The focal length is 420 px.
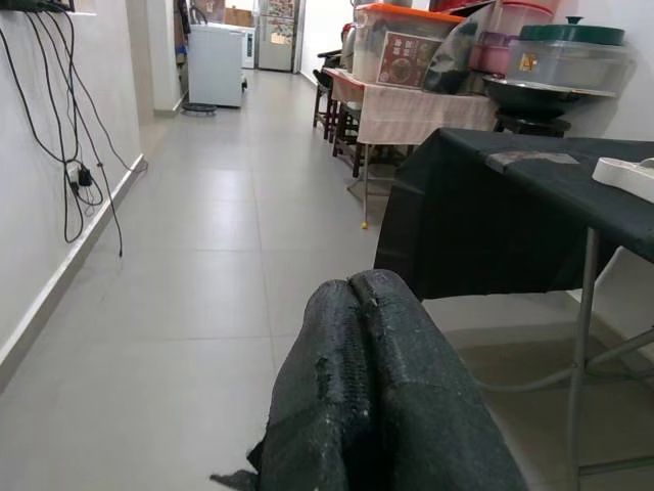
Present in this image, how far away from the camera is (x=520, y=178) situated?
2.371 feet

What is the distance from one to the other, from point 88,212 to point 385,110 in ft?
3.887

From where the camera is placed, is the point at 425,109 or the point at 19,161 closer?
the point at 19,161

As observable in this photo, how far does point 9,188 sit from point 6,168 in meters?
0.052

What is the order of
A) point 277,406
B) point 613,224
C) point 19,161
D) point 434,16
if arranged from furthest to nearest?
point 434,16, point 19,161, point 613,224, point 277,406

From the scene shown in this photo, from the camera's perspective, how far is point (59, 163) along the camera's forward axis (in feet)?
4.268

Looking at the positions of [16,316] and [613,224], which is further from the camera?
[16,316]

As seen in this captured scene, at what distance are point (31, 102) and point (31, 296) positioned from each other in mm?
528

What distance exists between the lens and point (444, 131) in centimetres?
93.7

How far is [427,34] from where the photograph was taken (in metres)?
1.525

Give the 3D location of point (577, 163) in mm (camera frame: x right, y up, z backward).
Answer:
(468, 156, -804)

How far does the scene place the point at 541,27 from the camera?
1327 millimetres

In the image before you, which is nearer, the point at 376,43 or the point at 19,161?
the point at 19,161

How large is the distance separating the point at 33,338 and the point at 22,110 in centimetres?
61.2

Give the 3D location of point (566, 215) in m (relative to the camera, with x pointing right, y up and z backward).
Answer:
(0.351, 0.043, -0.632)

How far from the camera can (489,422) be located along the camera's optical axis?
68 millimetres

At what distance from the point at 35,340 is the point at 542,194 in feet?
4.330

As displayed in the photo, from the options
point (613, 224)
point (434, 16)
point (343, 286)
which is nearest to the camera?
point (343, 286)

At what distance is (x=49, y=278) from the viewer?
1272 mm

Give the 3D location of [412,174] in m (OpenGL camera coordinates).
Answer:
(0.189, 0.169, -1.011)

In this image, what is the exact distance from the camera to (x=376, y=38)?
5.028ft

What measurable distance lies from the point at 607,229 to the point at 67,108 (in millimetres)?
1510

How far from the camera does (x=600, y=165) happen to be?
727 mm
